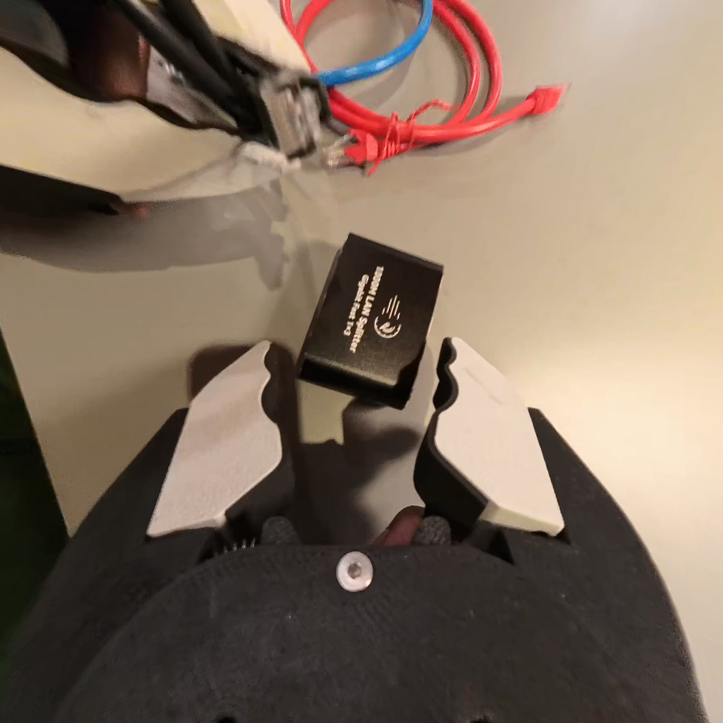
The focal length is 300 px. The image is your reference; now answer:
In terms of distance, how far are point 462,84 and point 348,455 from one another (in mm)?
242

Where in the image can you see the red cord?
(450, 128)

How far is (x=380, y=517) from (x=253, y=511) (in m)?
0.095

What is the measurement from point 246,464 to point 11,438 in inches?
9.60

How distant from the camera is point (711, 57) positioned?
0.760ft

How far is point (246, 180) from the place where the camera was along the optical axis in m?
0.098

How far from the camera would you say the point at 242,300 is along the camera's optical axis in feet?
0.509

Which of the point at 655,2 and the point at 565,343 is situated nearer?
the point at 565,343

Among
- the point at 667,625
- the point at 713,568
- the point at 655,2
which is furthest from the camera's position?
the point at 655,2

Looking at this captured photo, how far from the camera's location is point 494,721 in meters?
0.036

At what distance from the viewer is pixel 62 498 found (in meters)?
0.129

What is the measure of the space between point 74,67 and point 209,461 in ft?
0.484

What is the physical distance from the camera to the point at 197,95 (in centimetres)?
16.2

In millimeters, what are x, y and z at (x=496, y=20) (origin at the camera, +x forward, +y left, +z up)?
(211, -94, 237)

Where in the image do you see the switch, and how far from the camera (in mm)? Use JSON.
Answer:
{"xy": [371, 316], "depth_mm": 138}

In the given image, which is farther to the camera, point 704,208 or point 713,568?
point 704,208

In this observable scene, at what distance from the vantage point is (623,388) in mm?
173

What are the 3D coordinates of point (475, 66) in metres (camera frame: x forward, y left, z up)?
(0.191, -0.072, 0.186)

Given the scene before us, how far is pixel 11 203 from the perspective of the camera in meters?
0.147
